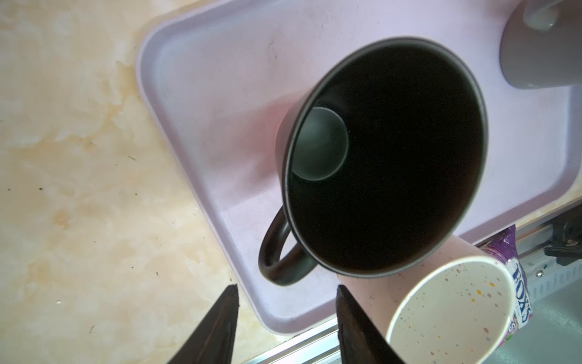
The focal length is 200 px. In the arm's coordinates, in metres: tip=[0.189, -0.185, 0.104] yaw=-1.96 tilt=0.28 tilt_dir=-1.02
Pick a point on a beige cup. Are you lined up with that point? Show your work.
Beige cup: pixel (439, 308)
Going straight down, the gripper lands at: (281, 278)
Offset right in the image ≈ 0.128 m
Offset up in the image ≈ -0.059 m
Image right, in the arm's axes = (cos(yaw), sin(yaw)) = (cos(-1.96), sin(-1.96)) = (-0.379, -0.925)
Image up, in the arm's axes = (-sin(yaw), cos(yaw)) = (0.925, -0.379)
Move = offset right × image right + offset up × image up = 0.128 × (-0.379, -0.925) + (-0.059) × (0.925, -0.379) = (-0.103, -0.096) m
Target = tip + move = (0.189, -0.185) + (-0.103, -0.096) = (0.086, -0.281) m
Length of the move = √((-0.103)² + (-0.096)²) = 0.141 m
Lined up (within 0.02 m)? 0.141 ≥ 0.02, so no
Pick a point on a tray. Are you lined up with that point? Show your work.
Tray: pixel (231, 61)
Going straight down, the gripper lands at: (281, 278)
Offset right in the image ≈ -0.024 m
Offset up in the image ≈ 0.114 m
Image right, in the arm's axes = (cos(yaw), sin(yaw)) = (cos(-1.96), sin(-1.96)) = (-0.379, -0.925)
Image up, in the arm's axes = (-sin(yaw), cos(yaw)) = (0.925, -0.379)
Move = offset right × image right + offset up × image up = -0.024 × (-0.379, -0.925) + 0.114 × (0.925, -0.379) = (0.115, -0.021) m
Target = tip + move = (0.189, -0.185) + (0.115, -0.021) = (0.304, -0.206) m
Length of the move = √(0.115² + (-0.021)²) = 0.117 m
Lined up (within 0.02 m)? 0.117 ≥ 0.02, so no
